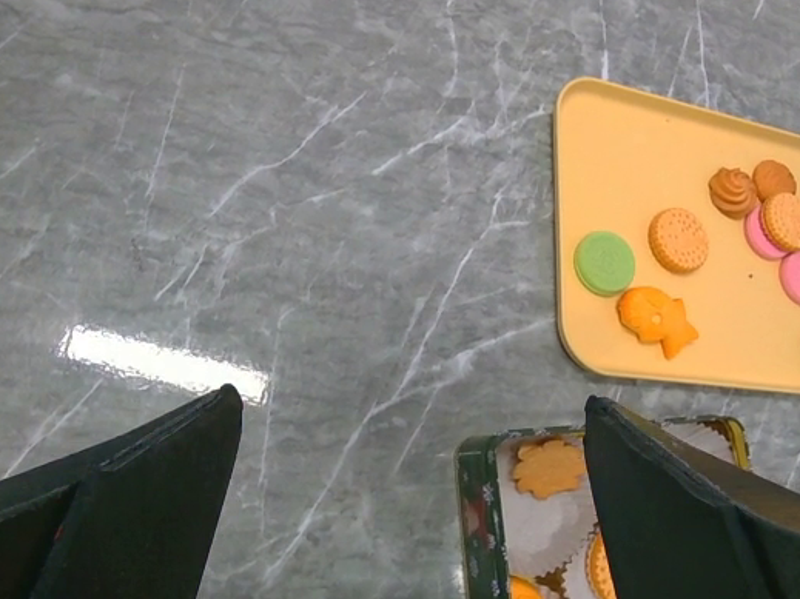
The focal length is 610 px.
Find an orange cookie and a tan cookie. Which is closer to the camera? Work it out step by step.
Orange cookie: pixel (677, 237), depth ≈ 43.4 cm
Tan cookie: pixel (551, 468), depth ≈ 35.0 cm
Compare the depths: 35.0 < 43.4
Closer to the camera: tan cookie
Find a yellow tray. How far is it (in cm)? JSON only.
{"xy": [640, 154], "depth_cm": 45.5}
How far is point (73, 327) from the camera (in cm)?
30.7
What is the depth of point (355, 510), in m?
0.334
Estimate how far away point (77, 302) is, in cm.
31.1
